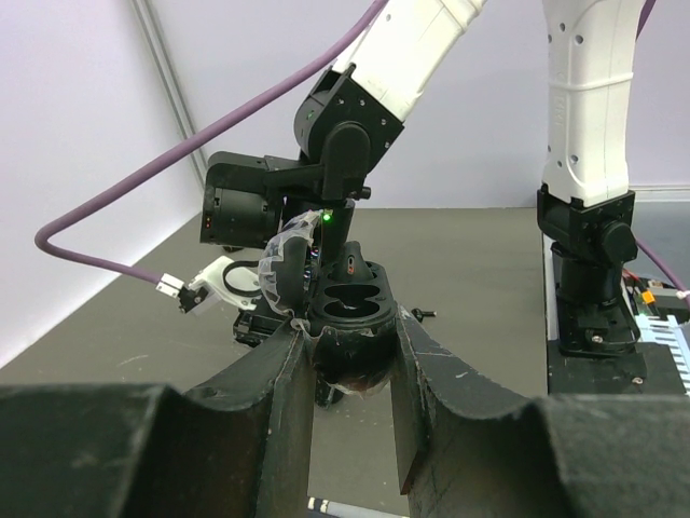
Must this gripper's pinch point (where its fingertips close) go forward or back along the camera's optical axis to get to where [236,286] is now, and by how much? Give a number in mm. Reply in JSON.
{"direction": "forward", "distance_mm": 228}

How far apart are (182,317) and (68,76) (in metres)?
0.458

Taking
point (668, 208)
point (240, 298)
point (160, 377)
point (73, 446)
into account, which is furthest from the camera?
point (668, 208)

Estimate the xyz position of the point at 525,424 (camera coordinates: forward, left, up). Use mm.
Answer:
(36, -15, -14)

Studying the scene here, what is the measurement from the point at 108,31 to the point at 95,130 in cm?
18.4

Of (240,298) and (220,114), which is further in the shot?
(220,114)

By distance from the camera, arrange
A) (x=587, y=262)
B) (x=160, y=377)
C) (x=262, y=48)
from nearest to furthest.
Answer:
(x=587, y=262), (x=160, y=377), (x=262, y=48)

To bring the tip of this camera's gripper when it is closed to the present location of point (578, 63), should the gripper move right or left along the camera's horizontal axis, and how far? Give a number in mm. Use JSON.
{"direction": "right", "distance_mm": 186}

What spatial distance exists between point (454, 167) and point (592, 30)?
462 millimetres

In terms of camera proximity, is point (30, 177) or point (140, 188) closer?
point (30, 177)

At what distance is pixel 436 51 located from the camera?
295mm

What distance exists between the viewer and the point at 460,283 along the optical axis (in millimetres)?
574

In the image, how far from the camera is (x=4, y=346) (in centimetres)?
61.6

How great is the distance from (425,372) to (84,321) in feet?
2.345

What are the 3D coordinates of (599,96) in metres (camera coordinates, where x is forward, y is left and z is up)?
(0.352, -0.211, 0.138)

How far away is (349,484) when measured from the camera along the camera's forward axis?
364 millimetres

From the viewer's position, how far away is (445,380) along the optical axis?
0.083 m

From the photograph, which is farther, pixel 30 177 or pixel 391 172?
pixel 391 172

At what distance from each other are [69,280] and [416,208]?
0.620 meters

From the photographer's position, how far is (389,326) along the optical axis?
110mm

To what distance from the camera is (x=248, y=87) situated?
835 mm

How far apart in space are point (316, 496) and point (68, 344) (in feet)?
1.513

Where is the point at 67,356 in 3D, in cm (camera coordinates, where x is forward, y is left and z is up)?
(58.4, 39.7, -13.6)

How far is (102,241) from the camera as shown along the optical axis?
764 mm

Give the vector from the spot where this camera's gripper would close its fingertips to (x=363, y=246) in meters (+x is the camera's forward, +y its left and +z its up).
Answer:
(0.550, -0.021, 0.041)

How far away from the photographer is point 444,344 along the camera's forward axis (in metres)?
0.483

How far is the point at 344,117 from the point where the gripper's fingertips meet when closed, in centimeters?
19.0
